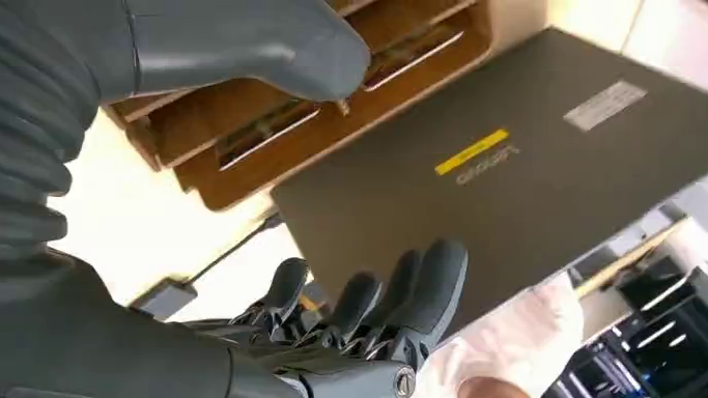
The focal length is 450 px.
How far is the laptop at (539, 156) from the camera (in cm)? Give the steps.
Real size ≈ 35.1 cm
Opposite edges: (321, 284), (673, 79)
Apparent size = √((673 − 321)² + (284 − 79)²) = 407 px
Depth = focal length × real size / apparent size = 450 × 35.1 / 407 = 38.8 cm
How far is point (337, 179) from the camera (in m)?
0.425
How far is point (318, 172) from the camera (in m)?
0.439
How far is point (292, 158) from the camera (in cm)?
25.5
